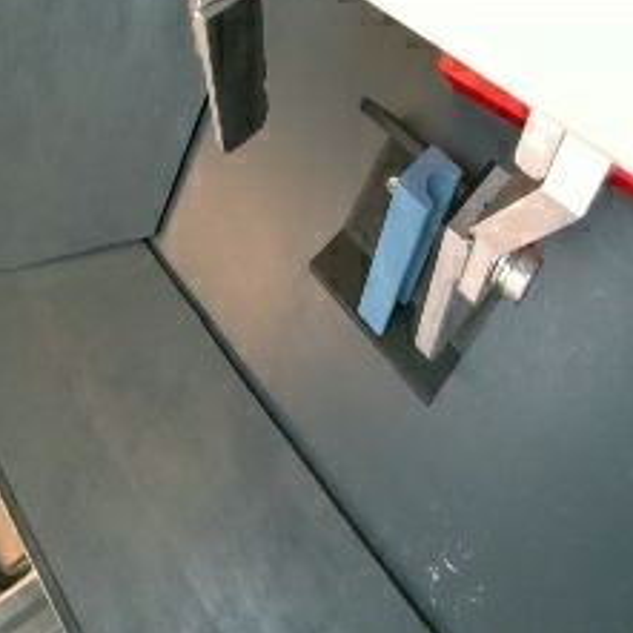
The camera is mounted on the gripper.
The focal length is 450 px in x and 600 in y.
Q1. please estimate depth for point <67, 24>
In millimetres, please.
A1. ~372 mm

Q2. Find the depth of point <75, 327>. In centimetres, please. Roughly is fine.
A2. ~44 cm

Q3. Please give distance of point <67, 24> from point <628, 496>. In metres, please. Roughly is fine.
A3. ~0.51 m

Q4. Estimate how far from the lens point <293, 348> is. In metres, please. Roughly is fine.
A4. ~0.40 m

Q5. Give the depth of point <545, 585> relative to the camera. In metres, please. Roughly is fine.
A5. ~0.33 m

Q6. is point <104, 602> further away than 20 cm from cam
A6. yep

